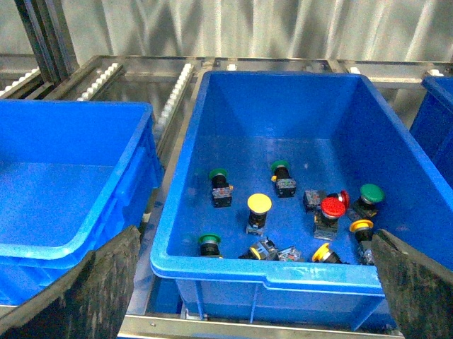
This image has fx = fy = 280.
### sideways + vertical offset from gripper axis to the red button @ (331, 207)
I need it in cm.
To center the red button @ (331, 207) on the tool axis, the gripper moves 16.2 cm right and 20.8 cm down.

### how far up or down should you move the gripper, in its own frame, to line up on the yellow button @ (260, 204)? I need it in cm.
For the arm to point straight at the yellow button @ (260, 204), its up/down shift in gripper coordinates is 20.8 cm down.

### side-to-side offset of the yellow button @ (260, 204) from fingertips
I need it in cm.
The left/right displacement of the yellow button @ (260, 204) relative to the tool tip is 4.7 cm right.

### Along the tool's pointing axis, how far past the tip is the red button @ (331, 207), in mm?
The forward distance from the fingertips along the gripper's pointing direction to the red button @ (331, 207) is 290 mm.

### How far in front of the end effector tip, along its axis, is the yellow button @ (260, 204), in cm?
Moving straight along its axis, the tool tip reaches the level of the yellow button @ (260, 204) after 29.8 cm.

